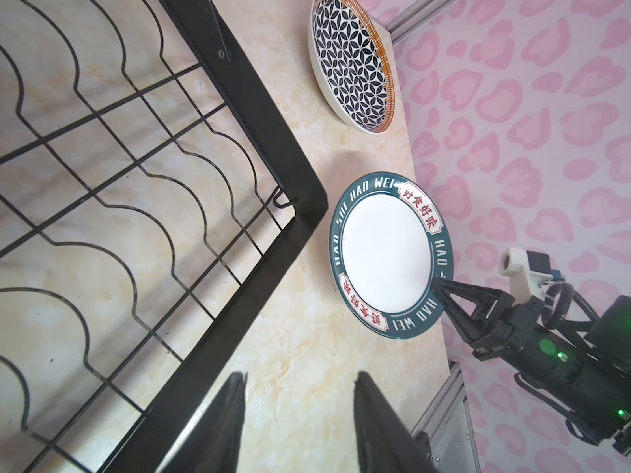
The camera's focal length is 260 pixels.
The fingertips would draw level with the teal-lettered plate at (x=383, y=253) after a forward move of 23.8 cm.
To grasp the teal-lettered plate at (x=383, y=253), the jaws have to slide right.
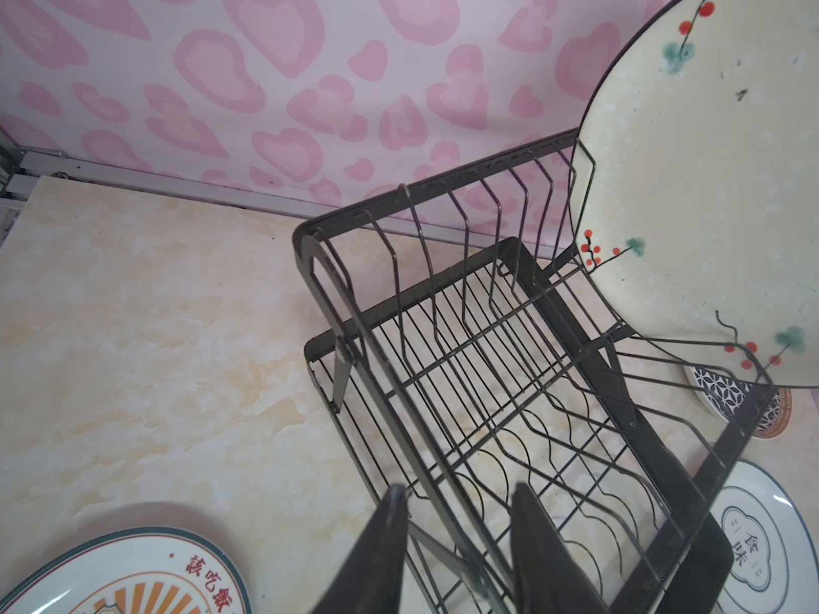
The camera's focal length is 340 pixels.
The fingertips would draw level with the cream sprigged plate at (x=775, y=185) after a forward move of 11.7 cm.
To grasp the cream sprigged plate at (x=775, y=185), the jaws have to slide right.
